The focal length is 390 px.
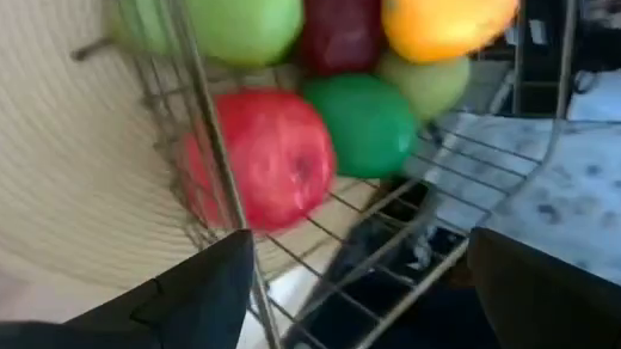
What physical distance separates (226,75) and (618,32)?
69.5 cm

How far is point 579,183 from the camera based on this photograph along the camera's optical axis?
5.165ft

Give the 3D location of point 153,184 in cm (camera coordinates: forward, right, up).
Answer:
(22.3, -8.9, -0.6)

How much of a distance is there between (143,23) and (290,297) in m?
0.227

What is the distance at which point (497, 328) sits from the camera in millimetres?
89

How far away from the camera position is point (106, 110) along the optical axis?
0.656ft

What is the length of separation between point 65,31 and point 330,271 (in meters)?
0.256

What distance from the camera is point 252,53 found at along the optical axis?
0.184 metres

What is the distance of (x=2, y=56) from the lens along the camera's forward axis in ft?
0.556

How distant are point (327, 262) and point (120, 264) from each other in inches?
6.81

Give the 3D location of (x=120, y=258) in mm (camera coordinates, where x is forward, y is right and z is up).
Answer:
(218, -106, -47)

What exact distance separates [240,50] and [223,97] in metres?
0.024

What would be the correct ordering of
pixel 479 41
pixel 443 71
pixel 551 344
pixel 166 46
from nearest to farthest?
1. pixel 551 344
2. pixel 166 46
3. pixel 479 41
4. pixel 443 71

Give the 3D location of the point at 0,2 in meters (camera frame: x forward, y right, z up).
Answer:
(0.166, -0.129, 0.071)

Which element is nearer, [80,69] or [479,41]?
[80,69]

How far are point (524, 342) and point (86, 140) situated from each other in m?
0.203

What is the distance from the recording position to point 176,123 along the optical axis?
224 mm

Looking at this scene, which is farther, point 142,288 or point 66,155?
point 66,155

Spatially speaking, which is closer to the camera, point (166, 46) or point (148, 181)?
point (166, 46)

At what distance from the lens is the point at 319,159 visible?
0.202 m

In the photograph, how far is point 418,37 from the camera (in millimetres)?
207

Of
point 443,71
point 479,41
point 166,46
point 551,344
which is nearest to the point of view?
point 551,344

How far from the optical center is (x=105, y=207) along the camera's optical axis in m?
0.208
